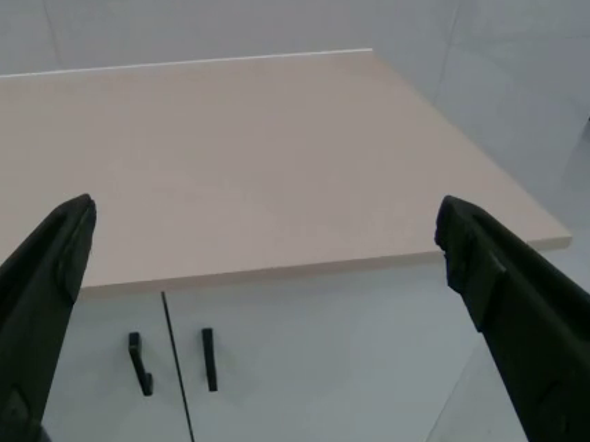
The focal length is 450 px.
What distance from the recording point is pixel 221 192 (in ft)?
1.565

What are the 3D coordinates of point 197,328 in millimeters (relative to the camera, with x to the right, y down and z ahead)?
(-102, 111, 455)

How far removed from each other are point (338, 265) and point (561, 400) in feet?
1.130

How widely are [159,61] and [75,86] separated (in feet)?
0.645

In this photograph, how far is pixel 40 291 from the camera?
0.081 m

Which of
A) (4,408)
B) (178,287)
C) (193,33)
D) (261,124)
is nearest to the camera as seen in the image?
(4,408)

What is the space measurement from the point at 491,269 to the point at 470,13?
2.865 feet

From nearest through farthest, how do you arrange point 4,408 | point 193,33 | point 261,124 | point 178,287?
point 4,408, point 178,287, point 261,124, point 193,33

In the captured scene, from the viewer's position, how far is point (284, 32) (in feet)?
2.604

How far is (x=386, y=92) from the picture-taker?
672mm

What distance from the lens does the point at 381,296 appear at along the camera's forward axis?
47.2 cm

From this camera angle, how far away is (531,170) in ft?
3.849

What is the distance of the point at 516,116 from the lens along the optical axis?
104.0cm

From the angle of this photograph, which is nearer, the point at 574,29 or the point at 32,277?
the point at 32,277

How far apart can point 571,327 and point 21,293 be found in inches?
4.03

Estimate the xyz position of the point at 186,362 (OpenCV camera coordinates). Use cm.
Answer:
(-12.3, 15.9, 49.3)

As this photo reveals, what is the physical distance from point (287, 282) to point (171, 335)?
0.136 m

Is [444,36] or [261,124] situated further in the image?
[444,36]

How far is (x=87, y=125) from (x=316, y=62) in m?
0.385

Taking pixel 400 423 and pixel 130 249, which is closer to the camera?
pixel 130 249

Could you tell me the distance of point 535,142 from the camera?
1108 millimetres

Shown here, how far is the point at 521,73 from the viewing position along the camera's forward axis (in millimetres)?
959

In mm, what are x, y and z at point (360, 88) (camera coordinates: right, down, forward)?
(92, -194, 678)
